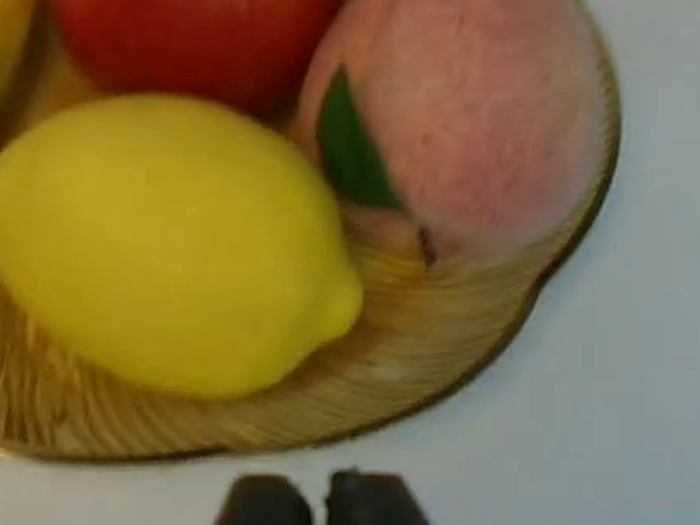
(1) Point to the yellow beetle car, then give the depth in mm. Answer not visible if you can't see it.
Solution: not visible
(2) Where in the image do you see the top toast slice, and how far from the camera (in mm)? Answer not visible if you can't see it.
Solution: not visible
(3) Check whether the distance from the camera to the peach at (x=478, y=77) is below 160 mm. True or false? Answer not visible if you can't see it.
Solution: False
